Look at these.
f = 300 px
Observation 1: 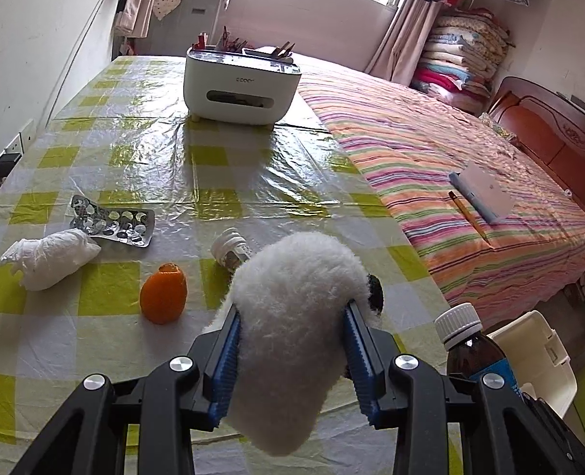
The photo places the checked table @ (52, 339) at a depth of 16 cm.
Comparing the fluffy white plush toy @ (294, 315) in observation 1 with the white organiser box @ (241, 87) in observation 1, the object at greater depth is the white organiser box.
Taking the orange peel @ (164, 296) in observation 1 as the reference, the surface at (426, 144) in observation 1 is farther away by 54 cm.
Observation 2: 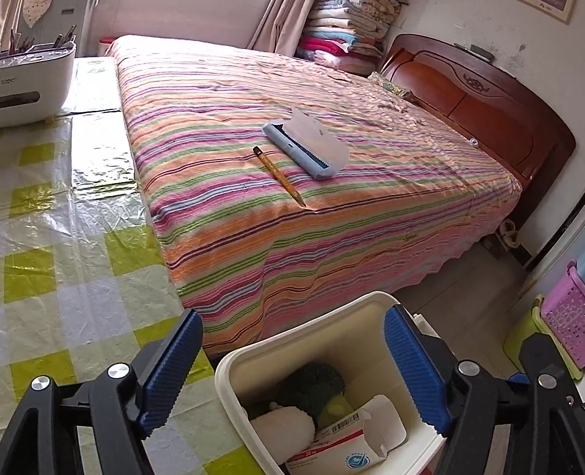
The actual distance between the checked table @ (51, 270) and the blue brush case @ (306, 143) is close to 42 cm.
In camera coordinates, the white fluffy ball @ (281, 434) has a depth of 25 cm.
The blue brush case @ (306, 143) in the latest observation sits 49 cm from the camera.
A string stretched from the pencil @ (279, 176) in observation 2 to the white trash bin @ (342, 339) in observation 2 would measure 23 cm.
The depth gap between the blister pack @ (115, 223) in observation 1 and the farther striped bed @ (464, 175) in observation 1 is 32 cm.
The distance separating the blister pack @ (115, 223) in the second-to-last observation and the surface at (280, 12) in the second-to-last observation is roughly 259 cm.
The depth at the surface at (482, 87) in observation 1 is 202 cm.
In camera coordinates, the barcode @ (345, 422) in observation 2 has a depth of 27 cm.
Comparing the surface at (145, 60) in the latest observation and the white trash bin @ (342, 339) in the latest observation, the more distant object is the surface at (145, 60) in the latest observation.
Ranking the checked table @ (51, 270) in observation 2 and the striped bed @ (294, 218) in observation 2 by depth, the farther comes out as the striped bed.
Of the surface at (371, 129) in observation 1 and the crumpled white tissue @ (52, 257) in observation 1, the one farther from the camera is the surface at (371, 129) in observation 1.
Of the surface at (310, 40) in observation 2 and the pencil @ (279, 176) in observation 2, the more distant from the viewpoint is the surface at (310, 40) in observation 2.
